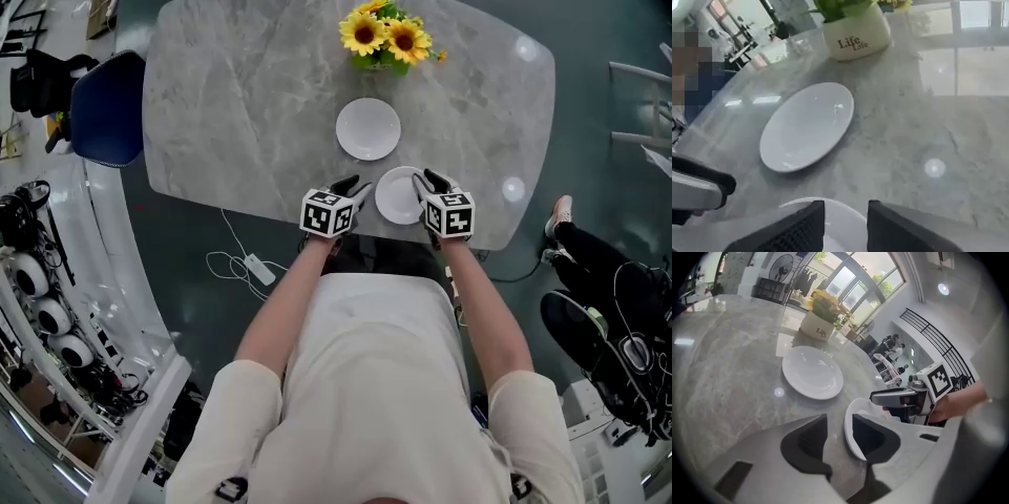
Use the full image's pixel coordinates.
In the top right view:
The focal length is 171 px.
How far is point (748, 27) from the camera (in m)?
4.234
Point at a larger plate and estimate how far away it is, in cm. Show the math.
Pixel: (809, 125)
Edge pixels: (767, 167), (845, 88)
Size in the image = √((845 - 767)² + (167 - 88)²) = 111 px
Actual size ≈ 15.1 cm
Depth = focal length · actual size / size in the image = 171 · 15.1 / 111 = 23.3 cm
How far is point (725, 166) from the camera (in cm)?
26.4
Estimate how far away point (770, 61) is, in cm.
56.4
